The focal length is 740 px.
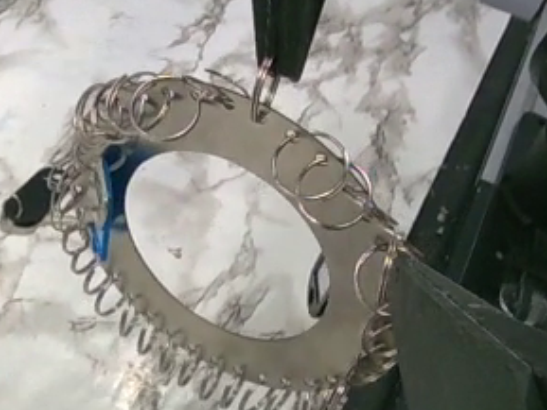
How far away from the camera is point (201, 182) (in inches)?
17.63

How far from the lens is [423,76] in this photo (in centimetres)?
58.1

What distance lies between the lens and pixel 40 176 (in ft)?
1.366

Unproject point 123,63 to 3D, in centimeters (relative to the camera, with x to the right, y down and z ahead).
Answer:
(-10.4, -9.8, 50.4)

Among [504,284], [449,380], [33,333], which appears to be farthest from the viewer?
[504,284]

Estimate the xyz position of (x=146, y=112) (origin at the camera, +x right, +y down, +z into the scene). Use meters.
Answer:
(-0.040, -0.029, 0.232)

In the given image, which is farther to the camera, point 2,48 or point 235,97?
point 2,48

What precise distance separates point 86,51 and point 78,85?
0.038 m

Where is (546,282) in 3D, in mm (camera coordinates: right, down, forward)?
(160, 46, 451)

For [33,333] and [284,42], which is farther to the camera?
[33,333]

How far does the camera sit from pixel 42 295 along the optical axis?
36.9 centimetres

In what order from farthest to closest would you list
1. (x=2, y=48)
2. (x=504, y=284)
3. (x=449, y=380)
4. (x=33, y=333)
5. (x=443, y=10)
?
(x=443, y=10) → (x=2, y=48) → (x=504, y=284) → (x=33, y=333) → (x=449, y=380)

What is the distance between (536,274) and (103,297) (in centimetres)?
25.4

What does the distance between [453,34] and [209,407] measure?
411 mm

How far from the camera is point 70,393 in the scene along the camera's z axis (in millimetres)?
339

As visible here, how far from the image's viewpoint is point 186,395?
35.3cm

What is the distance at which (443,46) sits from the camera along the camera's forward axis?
0.616m

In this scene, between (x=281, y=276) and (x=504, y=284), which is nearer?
(x=281, y=276)

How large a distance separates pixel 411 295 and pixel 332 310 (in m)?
0.109

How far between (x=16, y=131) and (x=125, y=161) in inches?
8.56

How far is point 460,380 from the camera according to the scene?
11.3cm

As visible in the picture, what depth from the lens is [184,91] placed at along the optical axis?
0.227 meters

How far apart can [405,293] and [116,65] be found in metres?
0.398
